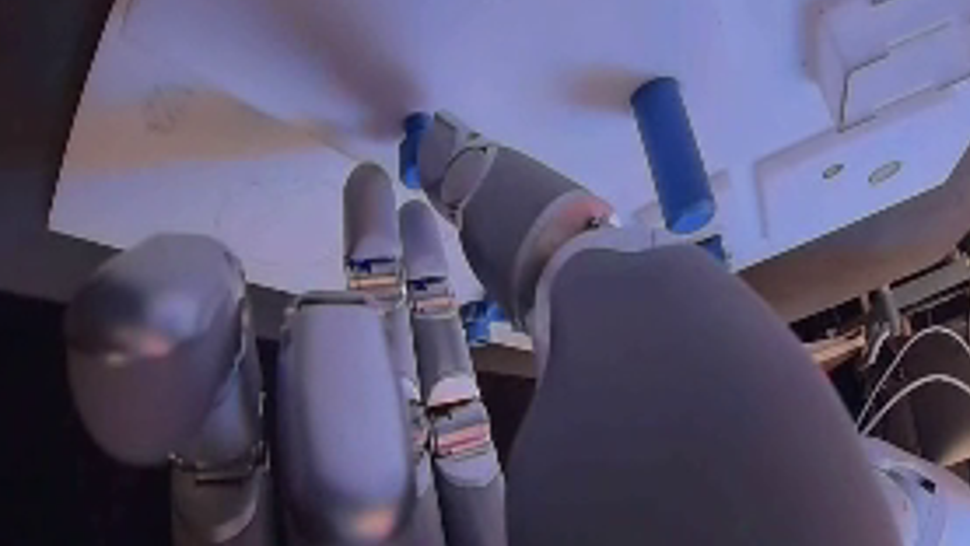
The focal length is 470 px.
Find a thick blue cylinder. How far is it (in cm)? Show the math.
Position in the image: (670, 152)
Edges: (653, 83), (694, 228)
Size in pixels = √((694 − 653)² + (228 − 83)²) = 151 px
Real size ≈ 4.1 cm
Depth = focal length × real size / size in pixels = 470 × 4.1 / 151 = 12.8 cm
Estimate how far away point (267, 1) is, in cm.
9.3
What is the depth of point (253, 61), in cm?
10.5
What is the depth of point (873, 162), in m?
0.23
